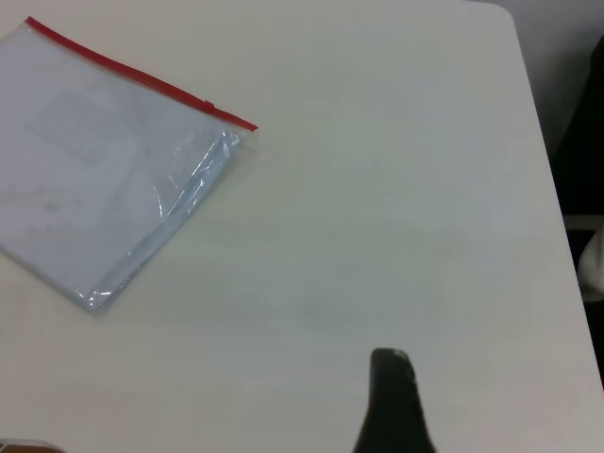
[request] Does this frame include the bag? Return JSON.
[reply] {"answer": true}
